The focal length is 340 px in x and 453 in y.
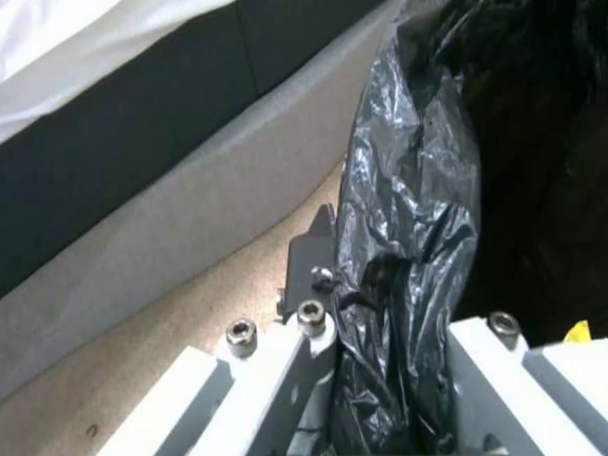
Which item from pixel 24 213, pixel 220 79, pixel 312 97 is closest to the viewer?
pixel 24 213

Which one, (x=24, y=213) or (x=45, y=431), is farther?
(x=45, y=431)

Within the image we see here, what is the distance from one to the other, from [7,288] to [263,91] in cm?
40.7

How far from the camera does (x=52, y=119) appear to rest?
37.3 cm

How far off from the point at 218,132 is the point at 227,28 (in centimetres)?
11.7

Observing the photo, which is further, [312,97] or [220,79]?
[312,97]

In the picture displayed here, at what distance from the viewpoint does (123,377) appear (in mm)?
514

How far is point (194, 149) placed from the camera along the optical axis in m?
0.522

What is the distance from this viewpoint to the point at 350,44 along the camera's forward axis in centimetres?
66.1

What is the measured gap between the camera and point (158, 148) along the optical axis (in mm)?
478

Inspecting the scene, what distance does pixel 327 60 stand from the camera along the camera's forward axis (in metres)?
0.631

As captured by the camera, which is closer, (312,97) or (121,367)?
(121,367)

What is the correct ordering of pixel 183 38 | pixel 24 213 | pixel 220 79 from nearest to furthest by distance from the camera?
pixel 24 213, pixel 183 38, pixel 220 79

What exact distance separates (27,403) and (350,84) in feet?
2.270

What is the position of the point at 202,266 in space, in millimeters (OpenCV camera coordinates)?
(-183, 52, 605)

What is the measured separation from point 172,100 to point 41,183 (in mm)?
173

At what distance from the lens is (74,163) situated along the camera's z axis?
40.7 cm

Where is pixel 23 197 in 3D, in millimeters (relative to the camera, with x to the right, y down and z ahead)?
(-322, -26, 381)

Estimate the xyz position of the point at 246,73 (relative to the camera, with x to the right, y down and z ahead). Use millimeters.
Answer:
(-91, -182, 534)

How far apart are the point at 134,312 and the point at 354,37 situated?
1.831ft

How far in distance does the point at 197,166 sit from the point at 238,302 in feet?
0.583

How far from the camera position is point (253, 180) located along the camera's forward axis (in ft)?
1.927

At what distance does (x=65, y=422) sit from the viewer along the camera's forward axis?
48.6 centimetres
